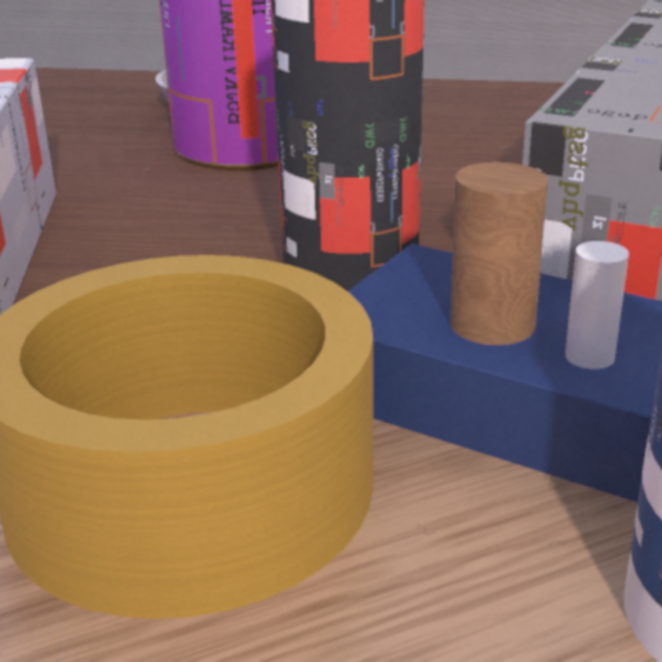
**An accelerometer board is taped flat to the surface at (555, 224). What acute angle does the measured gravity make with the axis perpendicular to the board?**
about 90 degrees

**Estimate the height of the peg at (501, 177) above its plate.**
about 4.7 cm

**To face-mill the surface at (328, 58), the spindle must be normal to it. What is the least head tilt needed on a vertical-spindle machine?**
about 90 degrees

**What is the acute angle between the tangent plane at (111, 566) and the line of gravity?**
about 0 degrees

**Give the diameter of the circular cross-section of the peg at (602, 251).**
about 1.4 cm

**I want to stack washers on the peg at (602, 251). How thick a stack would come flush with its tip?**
about 3.3 cm

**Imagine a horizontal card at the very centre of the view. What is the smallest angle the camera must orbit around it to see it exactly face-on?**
about 61 degrees

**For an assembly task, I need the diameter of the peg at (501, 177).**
about 2.6 cm

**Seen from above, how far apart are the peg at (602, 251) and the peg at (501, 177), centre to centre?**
about 3.3 cm

